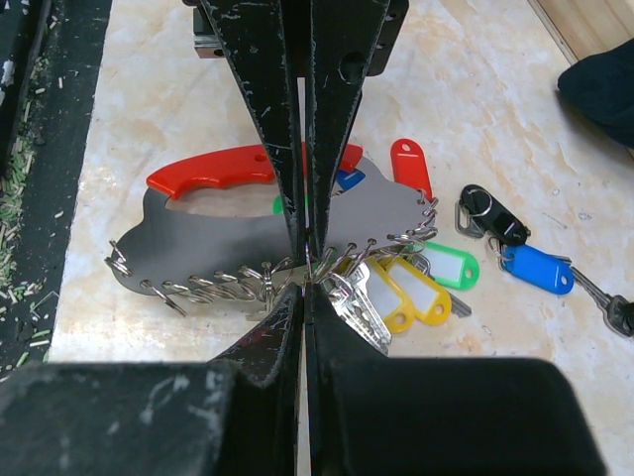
Is the surface at 58,195 out past 40 cm from the camera?
No.

Depth comparison between the surface at 140,115 and the surface at 555,435: which is farther?
The surface at 140,115.

Please report the distance between the lens and the surface at 287,65.
Approximately 10.8 cm.

How far is the surface at 451,189 from me, looking through this camera?
Approximately 24.4 cm.

What depth would a depth sensor at the camera report for the surface at 485,239?
Approximately 23.8 cm.

